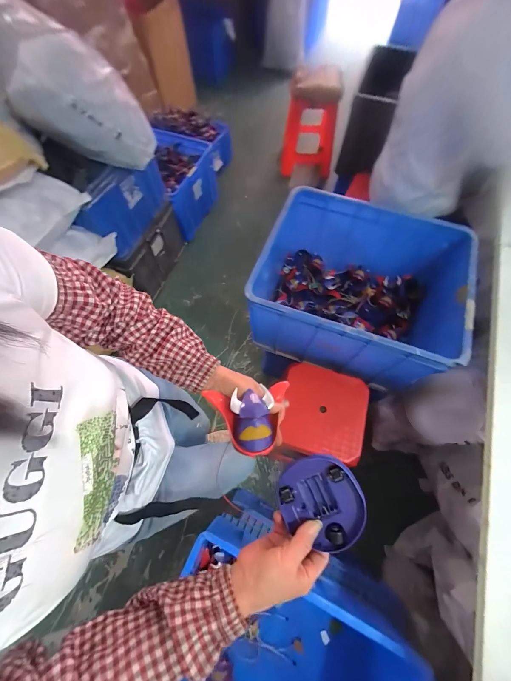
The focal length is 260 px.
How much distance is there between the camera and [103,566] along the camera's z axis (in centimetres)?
103.5

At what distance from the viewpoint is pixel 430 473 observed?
102.2 centimetres

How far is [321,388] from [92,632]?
28.09 inches

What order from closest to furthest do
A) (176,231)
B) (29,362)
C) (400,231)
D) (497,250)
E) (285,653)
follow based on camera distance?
(29,362), (285,653), (497,250), (400,231), (176,231)

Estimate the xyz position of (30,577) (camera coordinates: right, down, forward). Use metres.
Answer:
(-0.161, 0.169, 0.189)

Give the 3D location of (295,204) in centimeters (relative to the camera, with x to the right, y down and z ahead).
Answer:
(13.6, -46.0, 89.4)

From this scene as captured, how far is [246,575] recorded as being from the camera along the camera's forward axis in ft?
0.998

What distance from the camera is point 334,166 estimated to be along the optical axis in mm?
1459

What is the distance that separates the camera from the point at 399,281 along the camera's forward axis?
3.413 ft

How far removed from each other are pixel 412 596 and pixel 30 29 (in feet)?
6.885

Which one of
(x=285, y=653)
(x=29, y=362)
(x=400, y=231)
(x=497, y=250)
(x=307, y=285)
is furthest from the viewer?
(x=307, y=285)

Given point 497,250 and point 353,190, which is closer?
point 497,250

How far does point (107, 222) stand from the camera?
1073 millimetres

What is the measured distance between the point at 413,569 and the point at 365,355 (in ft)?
2.717

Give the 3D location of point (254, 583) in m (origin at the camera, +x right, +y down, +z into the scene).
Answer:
(-0.002, 0.272, 0.295)

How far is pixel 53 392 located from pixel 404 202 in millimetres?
1260

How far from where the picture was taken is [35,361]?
0.203 metres

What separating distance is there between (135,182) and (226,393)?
107.2cm

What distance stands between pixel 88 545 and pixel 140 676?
6.07 inches

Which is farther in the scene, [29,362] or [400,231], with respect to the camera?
[400,231]

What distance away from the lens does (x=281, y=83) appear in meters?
1.659

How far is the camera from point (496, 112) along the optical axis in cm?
80.4

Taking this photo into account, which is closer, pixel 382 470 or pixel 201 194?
pixel 382 470
